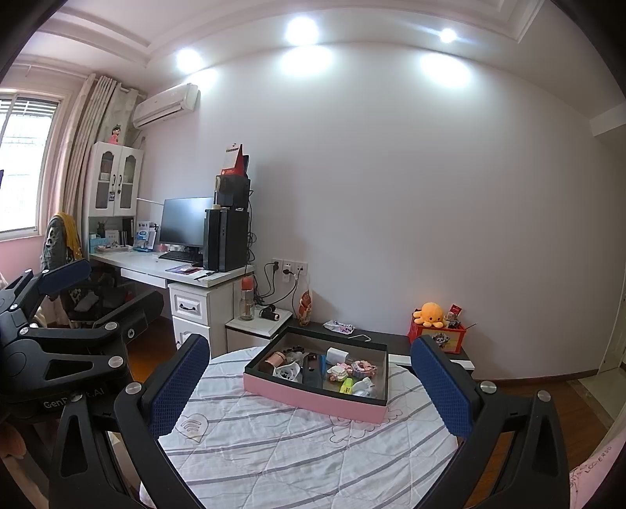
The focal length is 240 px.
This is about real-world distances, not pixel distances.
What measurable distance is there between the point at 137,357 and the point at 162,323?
609 millimetres

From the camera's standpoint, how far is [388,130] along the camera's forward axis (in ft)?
4.29

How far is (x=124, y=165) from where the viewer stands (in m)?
1.68

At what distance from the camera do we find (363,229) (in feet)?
4.73

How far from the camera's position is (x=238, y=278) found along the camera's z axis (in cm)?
146.1

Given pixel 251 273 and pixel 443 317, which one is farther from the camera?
pixel 251 273

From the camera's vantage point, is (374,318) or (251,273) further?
(251,273)

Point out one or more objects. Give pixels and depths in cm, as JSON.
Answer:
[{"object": "brown cylinder", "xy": [274, 359], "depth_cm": 49.6}, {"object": "black remote", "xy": [312, 370], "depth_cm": 48.9}, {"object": "white plug", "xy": [337, 356], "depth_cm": 54.8}, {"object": "white desk", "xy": [162, 272], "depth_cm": 124.6}, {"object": "striped white cloth", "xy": [297, 443], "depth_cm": 31.6}, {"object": "orange plush octopus", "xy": [430, 313], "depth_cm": 122.3}]

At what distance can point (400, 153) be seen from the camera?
1.31m

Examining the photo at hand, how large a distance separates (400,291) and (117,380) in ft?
4.98

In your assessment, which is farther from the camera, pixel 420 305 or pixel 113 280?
pixel 113 280

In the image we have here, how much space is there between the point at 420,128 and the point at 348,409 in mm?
1594

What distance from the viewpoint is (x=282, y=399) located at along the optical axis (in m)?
0.41

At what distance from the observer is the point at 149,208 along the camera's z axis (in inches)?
74.69

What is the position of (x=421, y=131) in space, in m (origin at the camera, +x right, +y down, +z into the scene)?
(0.734, -0.885, 1.253)

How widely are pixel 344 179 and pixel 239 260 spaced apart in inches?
32.76

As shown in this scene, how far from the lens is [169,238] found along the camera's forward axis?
163.7 cm

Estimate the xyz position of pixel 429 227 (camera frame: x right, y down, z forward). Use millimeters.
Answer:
(742, -252, 1336)
